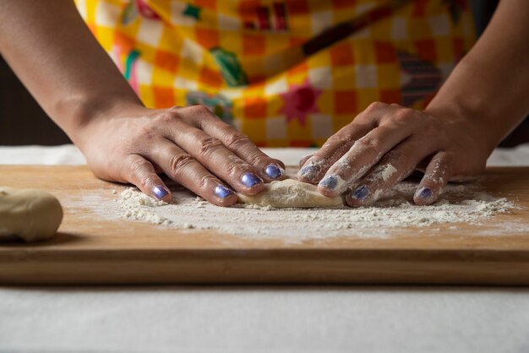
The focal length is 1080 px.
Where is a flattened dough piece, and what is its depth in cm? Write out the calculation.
Pixel: (291, 196)
Edge pixels: (237, 194), (341, 198)
Size in pixels = √((341 - 237)² + (198 - 194)²) = 104 px
Real size ≈ 8.3 cm
Depth = focal length · real size / size in pixels = 1080 · 8.3 / 104 = 86.2 cm
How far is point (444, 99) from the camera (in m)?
1.029
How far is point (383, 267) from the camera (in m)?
0.740
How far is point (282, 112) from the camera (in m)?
1.139
